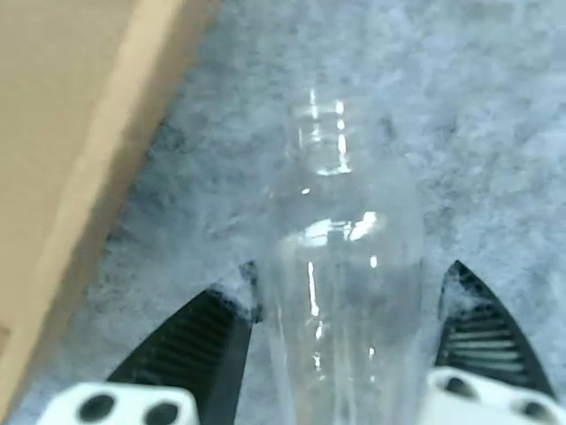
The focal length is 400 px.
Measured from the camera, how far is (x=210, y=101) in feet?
0.354

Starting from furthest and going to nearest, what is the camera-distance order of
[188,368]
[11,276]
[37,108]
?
[11,276] > [37,108] > [188,368]

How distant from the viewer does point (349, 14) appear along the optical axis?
9.7cm

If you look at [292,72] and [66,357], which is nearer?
[292,72]

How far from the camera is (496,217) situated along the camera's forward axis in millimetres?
118

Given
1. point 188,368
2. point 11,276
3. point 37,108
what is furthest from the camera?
point 11,276

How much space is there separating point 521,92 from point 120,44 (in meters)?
0.102

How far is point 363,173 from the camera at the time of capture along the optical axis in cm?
10.5

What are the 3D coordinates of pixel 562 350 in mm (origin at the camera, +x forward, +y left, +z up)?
(139, -98, -48)

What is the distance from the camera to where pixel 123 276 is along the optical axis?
136 mm

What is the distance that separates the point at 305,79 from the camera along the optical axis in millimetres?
104

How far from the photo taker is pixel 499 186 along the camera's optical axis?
4.49 inches

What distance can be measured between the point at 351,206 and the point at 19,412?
0.174 m

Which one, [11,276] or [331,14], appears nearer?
[331,14]

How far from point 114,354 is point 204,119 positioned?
100 millimetres

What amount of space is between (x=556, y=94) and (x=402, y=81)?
39mm

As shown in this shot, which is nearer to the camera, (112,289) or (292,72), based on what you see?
(292,72)

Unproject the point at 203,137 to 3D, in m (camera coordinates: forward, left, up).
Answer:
(0.113, 0.022, 0.021)

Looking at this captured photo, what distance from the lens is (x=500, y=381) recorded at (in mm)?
74

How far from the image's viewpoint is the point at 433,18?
96mm

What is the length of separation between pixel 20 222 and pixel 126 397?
8.2 centimetres

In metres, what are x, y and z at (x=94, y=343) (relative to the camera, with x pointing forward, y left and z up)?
(0.151, 0.071, -0.050)

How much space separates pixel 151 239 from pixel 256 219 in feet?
0.115
